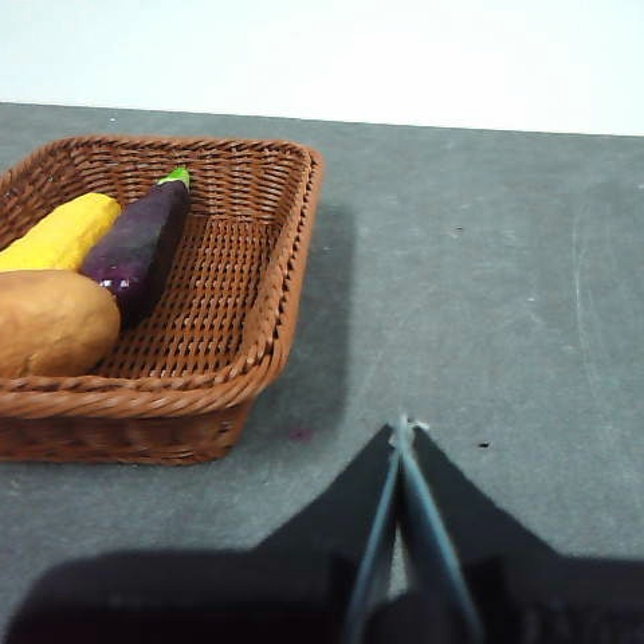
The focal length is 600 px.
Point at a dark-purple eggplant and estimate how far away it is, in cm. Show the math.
Location: (140, 243)
Endpoints: (114, 224), (169, 269)
Apparent span = √((169 − 114)² + (269 − 224)²) = 71 px
Physical span ≈ 4.1 cm
Distance = focal length × physical span ÷ apparent span = 600 × 4.1 ÷ 71 = 34.6 cm
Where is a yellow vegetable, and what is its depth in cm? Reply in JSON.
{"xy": [59, 232], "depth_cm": 33.8}
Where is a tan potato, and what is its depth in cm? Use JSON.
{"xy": [35, 324], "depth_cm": 25.2}
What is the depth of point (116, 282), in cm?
30.6
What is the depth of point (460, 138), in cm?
67.7
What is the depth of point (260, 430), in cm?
29.1
